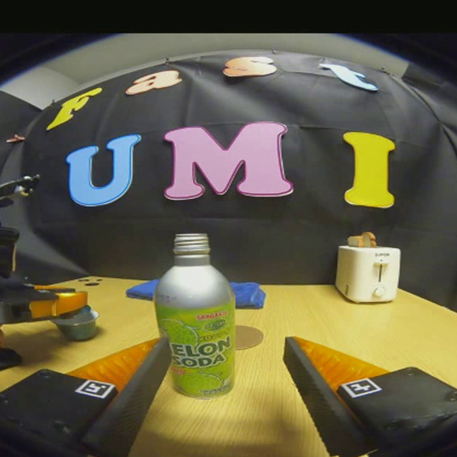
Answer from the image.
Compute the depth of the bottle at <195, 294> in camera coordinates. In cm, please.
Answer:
17.1
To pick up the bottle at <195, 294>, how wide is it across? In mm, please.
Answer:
66
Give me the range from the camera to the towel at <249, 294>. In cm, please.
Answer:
51.4
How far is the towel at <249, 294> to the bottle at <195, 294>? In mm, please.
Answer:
357
